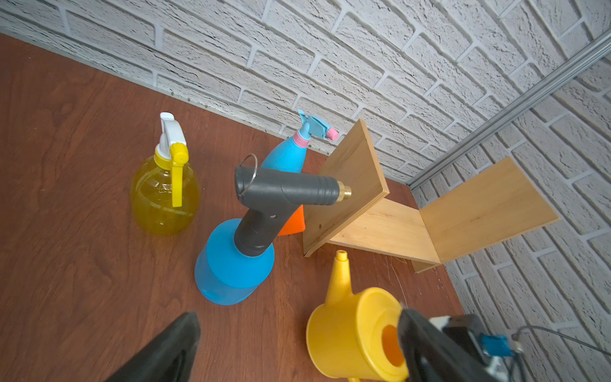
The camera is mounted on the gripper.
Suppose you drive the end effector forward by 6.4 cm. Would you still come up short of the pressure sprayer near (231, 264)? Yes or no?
yes
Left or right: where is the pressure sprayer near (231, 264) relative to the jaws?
left
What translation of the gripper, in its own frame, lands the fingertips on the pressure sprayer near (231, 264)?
left by 8.2 cm, then down by 9.4 cm, then forward by 13.1 cm
